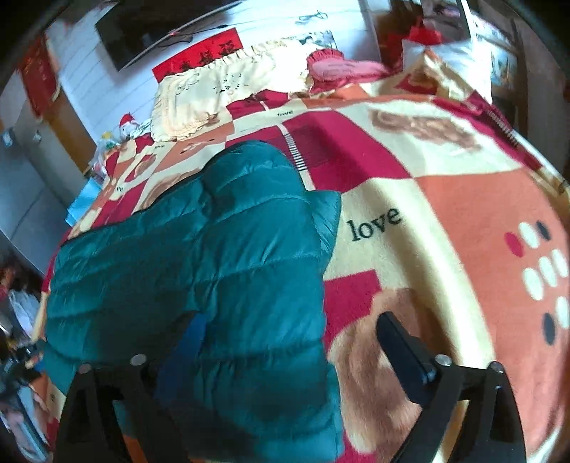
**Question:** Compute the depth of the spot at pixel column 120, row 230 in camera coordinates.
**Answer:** roughly 19.9 centimeters

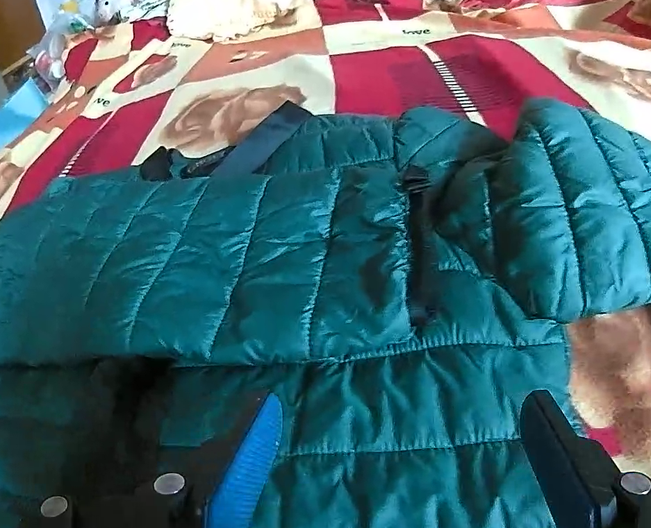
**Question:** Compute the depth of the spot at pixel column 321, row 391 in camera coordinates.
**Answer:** roughly 19.2 centimeters

